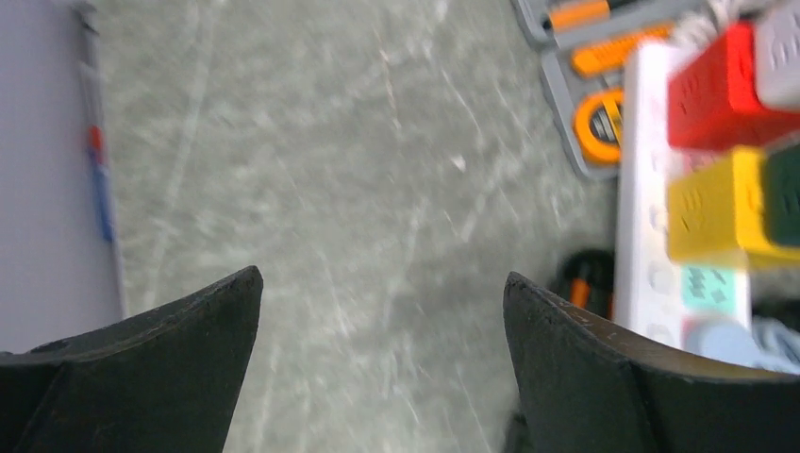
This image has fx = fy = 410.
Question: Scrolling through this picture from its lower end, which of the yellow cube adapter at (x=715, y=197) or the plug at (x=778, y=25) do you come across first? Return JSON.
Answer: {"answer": "the yellow cube adapter"}

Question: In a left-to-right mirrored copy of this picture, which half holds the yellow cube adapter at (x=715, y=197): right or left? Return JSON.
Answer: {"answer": "left"}

